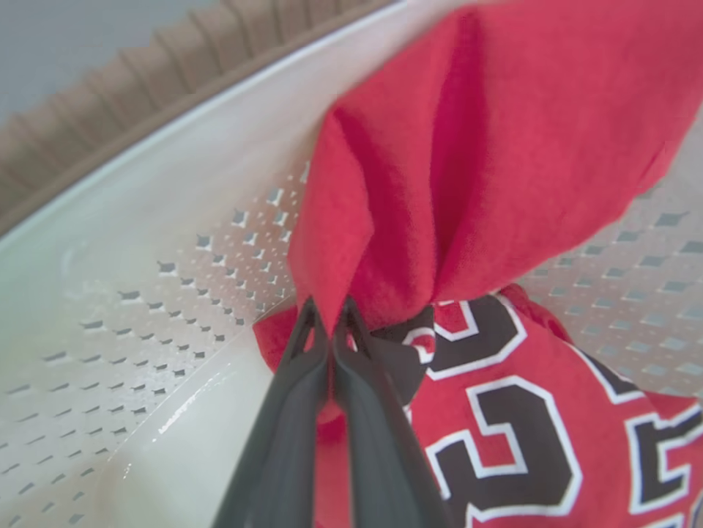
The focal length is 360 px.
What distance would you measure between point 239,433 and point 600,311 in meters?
0.20

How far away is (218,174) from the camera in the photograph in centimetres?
10.8

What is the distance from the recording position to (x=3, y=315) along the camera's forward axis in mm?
94

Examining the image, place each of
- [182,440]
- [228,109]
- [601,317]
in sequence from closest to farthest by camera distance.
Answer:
[228,109]
[601,317]
[182,440]

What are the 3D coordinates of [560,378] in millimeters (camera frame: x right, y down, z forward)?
(68, 37, 114)

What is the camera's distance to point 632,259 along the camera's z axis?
0.13 m

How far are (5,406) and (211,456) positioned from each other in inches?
4.35

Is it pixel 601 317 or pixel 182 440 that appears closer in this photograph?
pixel 601 317

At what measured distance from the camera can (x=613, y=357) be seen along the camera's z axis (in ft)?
0.52

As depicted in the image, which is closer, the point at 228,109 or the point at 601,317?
the point at 228,109

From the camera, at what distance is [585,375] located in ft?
0.38

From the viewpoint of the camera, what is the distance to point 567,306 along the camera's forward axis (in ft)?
0.55

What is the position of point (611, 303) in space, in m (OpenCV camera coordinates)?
(0.109, 0.017, 0.149)

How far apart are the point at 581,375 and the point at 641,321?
0.164 feet

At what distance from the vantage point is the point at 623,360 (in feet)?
0.51

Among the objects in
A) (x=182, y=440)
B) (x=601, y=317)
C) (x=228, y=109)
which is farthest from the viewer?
(x=182, y=440)

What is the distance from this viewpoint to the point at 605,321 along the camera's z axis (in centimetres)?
15.4

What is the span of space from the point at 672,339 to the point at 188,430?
0.778 ft

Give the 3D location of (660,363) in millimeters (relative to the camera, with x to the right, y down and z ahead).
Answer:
(125, 40, 141)

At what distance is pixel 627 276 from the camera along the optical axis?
138mm

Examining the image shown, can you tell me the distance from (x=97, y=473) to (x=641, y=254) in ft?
0.91

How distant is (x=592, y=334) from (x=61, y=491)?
26.5cm
